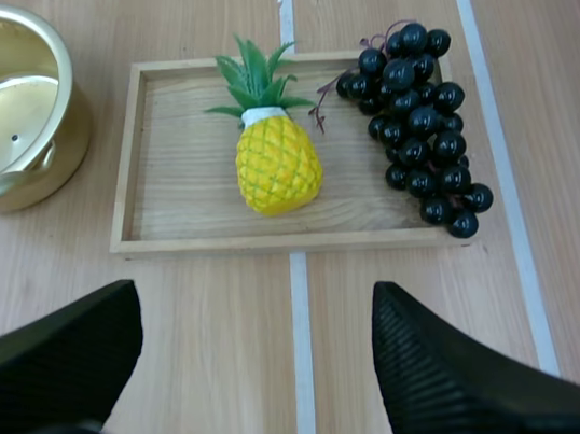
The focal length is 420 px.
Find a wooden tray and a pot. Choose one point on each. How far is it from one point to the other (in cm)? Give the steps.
Wooden tray: pixel (178, 199), depth ≈ 32.3 cm
Pot: pixel (23, 116), depth ≈ 35.7 cm
Difference across the image ≈ 16.2 cm
Depth difference = 35.7 − 32.3 = 3.4 cm
Total distance = √(difference across the image² + depth difference²) = √(16.2² + 3.4²) = 16.6 cm
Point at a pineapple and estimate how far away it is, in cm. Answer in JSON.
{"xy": [276, 162], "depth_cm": 26.7}
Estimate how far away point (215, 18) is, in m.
0.390
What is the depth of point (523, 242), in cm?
30.8
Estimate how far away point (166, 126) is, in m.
0.345
